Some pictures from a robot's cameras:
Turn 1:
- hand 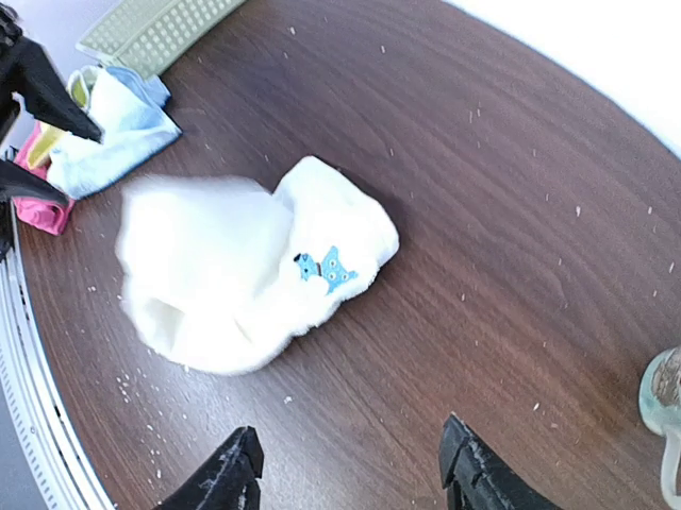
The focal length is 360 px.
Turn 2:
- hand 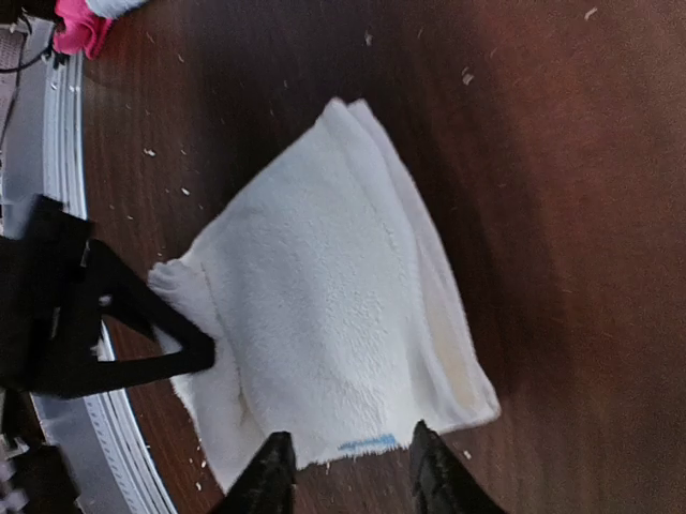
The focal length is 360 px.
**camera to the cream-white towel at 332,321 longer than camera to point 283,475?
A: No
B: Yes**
B

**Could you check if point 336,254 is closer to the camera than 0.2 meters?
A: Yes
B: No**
A

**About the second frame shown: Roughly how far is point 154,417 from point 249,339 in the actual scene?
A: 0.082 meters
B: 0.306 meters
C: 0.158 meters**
C

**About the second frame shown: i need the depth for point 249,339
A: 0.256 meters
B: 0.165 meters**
B

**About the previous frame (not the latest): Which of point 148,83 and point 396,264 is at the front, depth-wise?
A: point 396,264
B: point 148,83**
A

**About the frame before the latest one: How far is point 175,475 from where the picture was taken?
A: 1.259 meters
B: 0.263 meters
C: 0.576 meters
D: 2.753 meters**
B

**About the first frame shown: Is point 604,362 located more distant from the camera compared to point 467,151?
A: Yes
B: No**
B

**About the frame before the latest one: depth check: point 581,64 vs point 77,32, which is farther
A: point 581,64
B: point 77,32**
B

